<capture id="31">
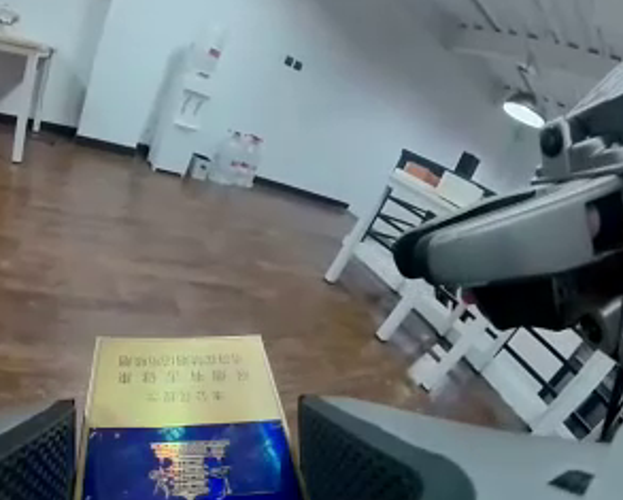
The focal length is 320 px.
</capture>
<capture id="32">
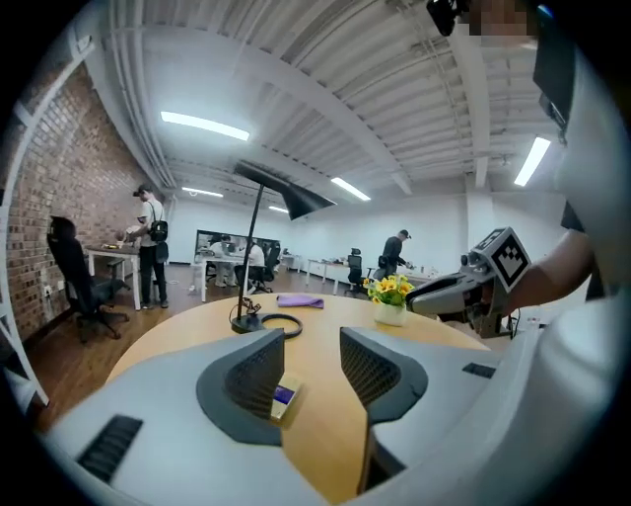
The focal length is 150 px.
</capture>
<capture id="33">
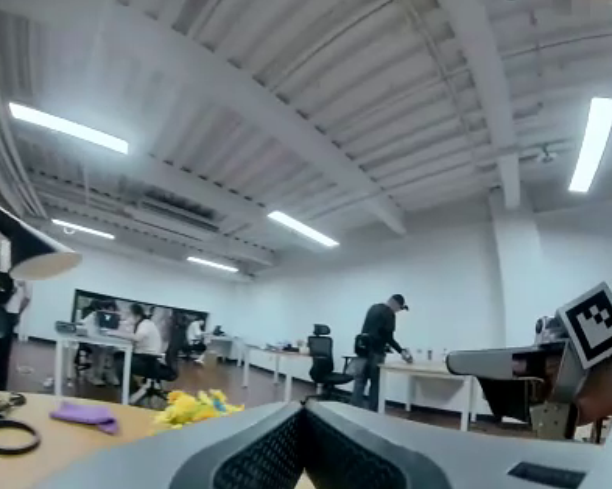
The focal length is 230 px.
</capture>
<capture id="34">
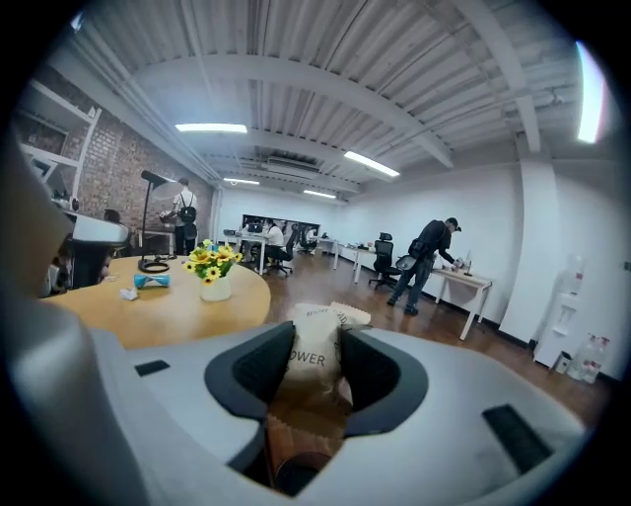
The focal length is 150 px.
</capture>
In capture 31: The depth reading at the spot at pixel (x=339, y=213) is 4.11 metres.
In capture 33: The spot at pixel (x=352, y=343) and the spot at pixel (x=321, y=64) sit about 3.75 metres from each other.
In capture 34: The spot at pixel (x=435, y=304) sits 2.26 metres from the camera.
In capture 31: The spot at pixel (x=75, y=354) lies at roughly 0.70 metres from the camera.
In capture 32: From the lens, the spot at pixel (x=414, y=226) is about 3.26 metres away.
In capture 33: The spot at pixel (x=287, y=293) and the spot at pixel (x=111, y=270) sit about 4.09 metres from each other.
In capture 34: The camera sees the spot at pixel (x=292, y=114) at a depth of 2.01 metres.
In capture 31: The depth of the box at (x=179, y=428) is 0.08 metres.
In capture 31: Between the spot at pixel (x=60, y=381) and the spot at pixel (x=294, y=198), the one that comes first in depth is the spot at pixel (x=60, y=381).
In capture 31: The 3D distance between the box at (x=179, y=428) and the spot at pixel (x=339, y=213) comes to 4.08 metres.
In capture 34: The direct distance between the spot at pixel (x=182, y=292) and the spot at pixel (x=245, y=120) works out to 3.28 metres.
